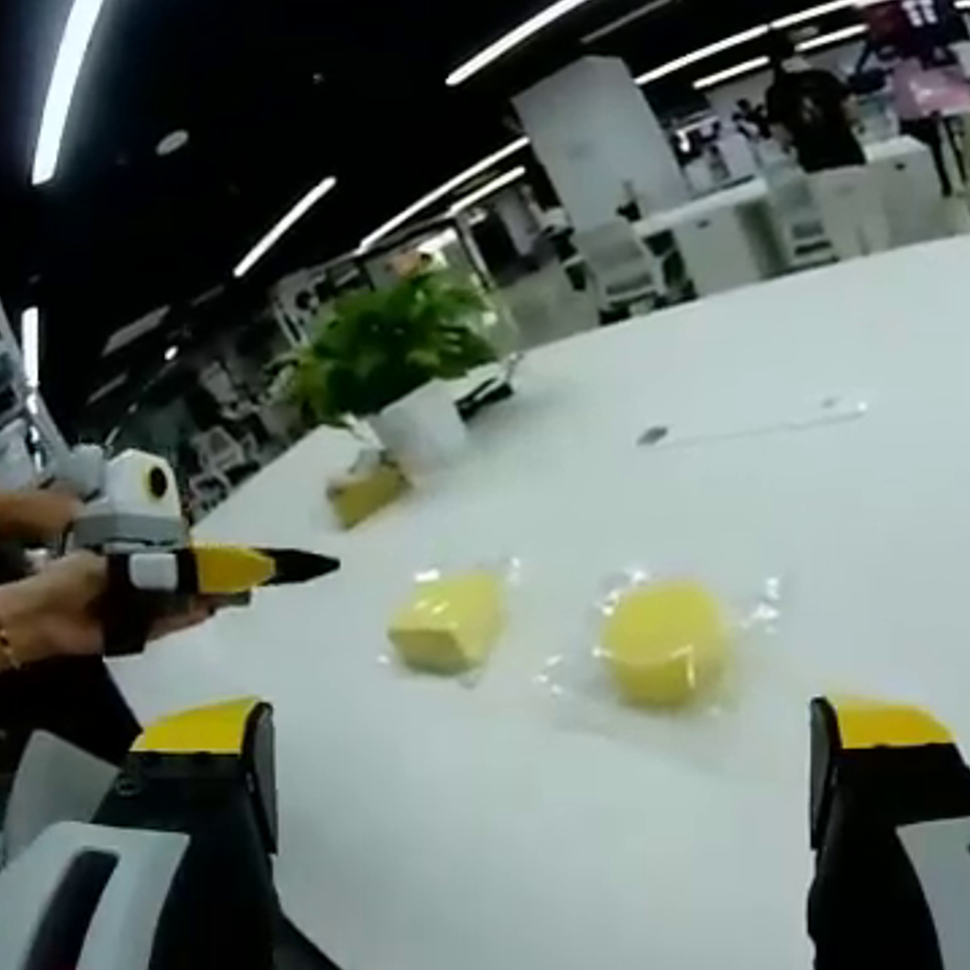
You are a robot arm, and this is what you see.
<question>What's the depth to the plant seen at (406, 333)? I need it in cm. Leave out the unit.</question>
<answer>88.4</answer>
<question>How far into the scene is the yellow block seen at (663, 641), counting from the camera? I need it in cm. Leave out the unit.</question>
<answer>31.6</answer>
<question>In the real world, how long is the plant seen at (406, 333)? I need it in cm. Leave out the unit.</question>
<answer>35.3</answer>
